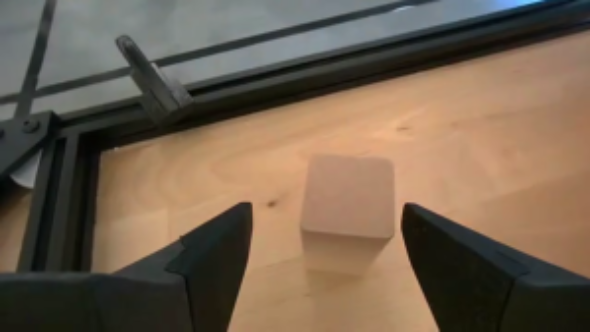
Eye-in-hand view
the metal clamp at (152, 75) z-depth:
17.8 centimeters
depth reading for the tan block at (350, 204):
9.9 centimeters
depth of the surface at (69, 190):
15.4 centimeters
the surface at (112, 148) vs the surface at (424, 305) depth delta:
4.4 centimeters
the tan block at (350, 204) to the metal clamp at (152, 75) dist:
14.8 centimeters
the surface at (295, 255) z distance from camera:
15.4 centimeters
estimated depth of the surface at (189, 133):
18.9 centimeters
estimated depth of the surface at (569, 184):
15.7 centimeters
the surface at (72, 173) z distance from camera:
15.9 centimeters
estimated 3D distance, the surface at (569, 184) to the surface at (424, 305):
10.3 centimeters
